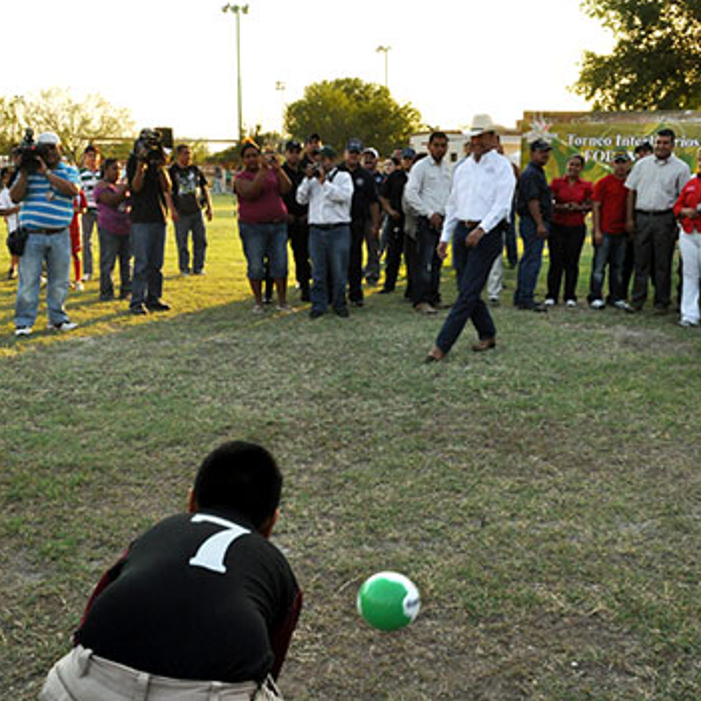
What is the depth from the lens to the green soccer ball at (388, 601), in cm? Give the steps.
Edge pixels: (356, 601), (420, 601)
Real size across the view ≈ 22.3 cm
Apparent size = 420 - 356 = 64 px
Focal length ≈ 790 px
Distance = focal length × real size / apparent size = 790 × 22.3 / 64 = 275.3 cm
